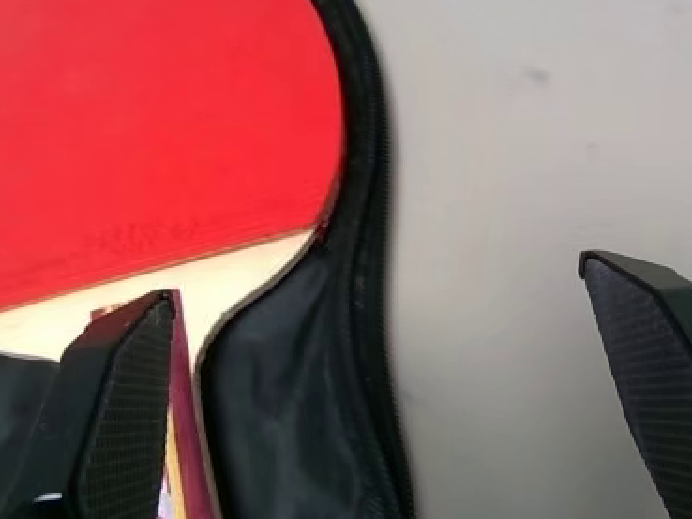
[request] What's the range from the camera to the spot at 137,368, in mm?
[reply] about 109mm
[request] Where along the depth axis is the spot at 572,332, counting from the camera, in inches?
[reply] about 7.9in
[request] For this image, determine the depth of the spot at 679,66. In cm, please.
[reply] about 21.9cm
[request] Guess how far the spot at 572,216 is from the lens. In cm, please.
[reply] about 20.9cm
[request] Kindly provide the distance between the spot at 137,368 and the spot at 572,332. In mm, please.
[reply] about 130mm
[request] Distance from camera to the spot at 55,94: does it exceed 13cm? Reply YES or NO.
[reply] YES
